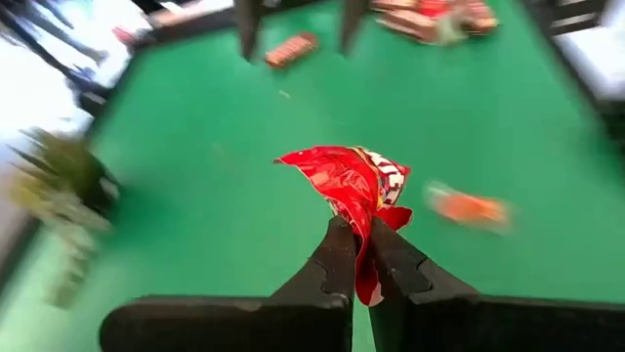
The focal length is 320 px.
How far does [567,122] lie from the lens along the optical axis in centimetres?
31.7

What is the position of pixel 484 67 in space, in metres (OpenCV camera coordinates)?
(0.212, -0.138, 0.392)

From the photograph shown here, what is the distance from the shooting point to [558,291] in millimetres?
240

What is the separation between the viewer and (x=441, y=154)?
13.33 inches

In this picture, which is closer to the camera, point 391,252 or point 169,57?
point 391,252

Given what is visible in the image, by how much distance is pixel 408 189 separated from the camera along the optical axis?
1.068 feet

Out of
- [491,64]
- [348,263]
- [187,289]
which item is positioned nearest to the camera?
[348,263]

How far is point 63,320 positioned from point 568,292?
0.500 meters

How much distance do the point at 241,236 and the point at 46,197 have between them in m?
0.246

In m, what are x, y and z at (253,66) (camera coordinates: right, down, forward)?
(-0.107, -0.194, 0.543)

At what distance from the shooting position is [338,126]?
40.5 centimetres

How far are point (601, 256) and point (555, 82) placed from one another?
7.98 inches

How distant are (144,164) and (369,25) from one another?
41.8 cm

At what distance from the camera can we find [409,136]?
1.196ft

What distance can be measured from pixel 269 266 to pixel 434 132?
23.3 centimetres

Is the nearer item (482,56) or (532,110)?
(532,110)

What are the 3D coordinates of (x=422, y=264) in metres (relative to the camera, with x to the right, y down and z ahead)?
(0.024, 0.019, 0.071)

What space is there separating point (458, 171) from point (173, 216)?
13.35 inches

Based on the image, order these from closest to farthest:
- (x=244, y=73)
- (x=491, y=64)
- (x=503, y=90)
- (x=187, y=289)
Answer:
(x=187, y=289)
(x=503, y=90)
(x=491, y=64)
(x=244, y=73)

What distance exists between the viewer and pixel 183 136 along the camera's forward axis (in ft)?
1.601

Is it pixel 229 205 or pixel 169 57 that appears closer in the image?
pixel 229 205

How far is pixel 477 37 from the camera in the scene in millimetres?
427

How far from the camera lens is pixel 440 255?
280 mm
